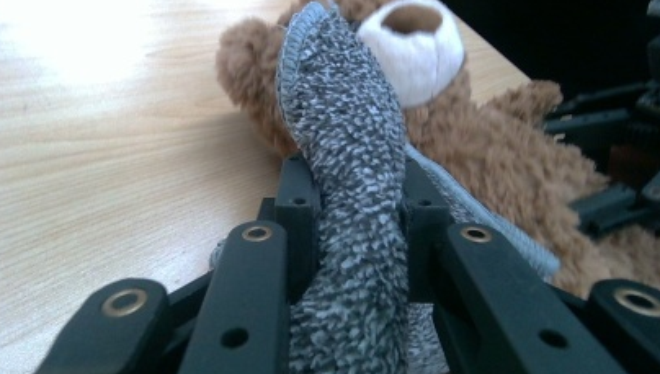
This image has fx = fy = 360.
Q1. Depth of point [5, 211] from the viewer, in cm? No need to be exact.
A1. roughly 16 centimetres

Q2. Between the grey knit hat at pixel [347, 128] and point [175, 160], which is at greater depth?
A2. point [175, 160]

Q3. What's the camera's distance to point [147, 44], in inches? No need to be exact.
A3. roughly 10 inches

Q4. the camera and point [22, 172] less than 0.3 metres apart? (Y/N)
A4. Y

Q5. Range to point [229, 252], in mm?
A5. roughly 70 millimetres

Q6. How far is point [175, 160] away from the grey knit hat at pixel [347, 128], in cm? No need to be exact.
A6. roughly 15 centimetres

